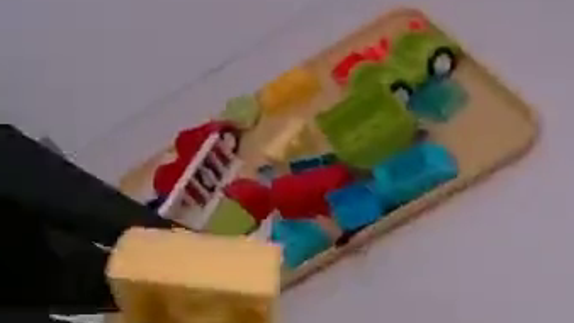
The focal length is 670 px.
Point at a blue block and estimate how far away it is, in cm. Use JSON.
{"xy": [423, 165], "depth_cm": 48.1}
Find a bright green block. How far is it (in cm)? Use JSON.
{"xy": [371, 126], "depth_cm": 53.7}
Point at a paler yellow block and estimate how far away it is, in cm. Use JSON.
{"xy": [189, 288], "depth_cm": 12.8}
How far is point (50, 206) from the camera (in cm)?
15.7
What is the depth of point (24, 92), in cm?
79.9
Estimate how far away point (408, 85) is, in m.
0.565
